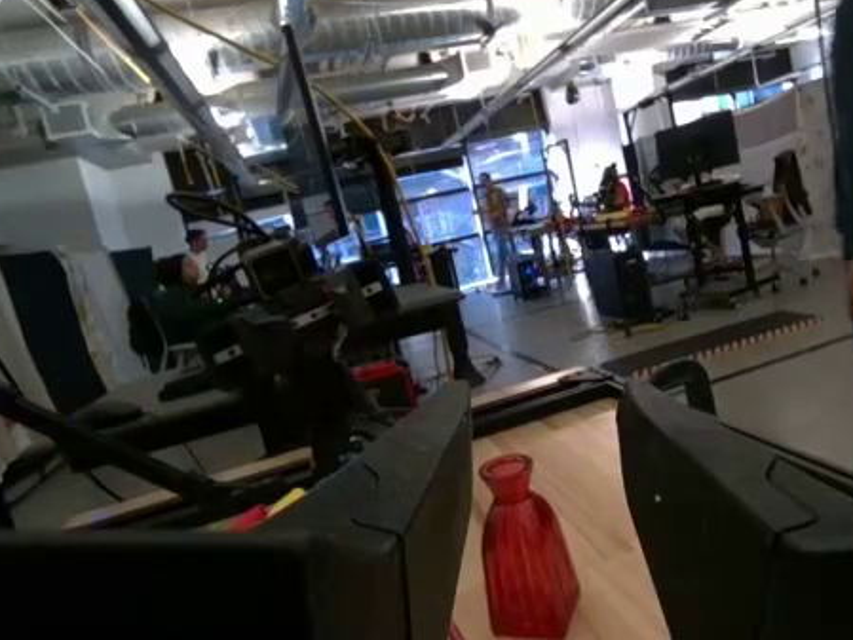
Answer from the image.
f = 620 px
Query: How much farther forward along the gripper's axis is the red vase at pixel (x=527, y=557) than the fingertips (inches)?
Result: 8.4 inches
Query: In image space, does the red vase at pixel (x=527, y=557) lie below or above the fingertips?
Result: below
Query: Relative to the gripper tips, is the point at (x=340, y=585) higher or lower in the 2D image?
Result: lower
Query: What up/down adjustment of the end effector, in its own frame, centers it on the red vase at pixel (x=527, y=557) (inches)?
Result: 9.2 inches down
